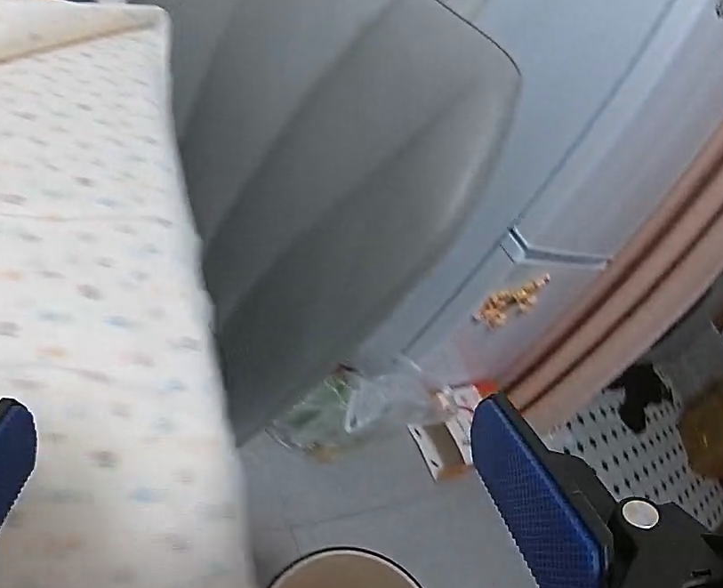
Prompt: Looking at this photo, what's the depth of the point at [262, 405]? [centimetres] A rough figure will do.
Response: 55 cm

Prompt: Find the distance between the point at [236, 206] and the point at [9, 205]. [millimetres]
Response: 389 mm

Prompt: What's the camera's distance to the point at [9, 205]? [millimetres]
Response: 241 mm

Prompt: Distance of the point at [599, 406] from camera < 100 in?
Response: yes

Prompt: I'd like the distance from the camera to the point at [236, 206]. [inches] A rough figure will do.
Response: 25 in

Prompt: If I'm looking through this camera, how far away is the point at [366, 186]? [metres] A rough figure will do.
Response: 0.53 m

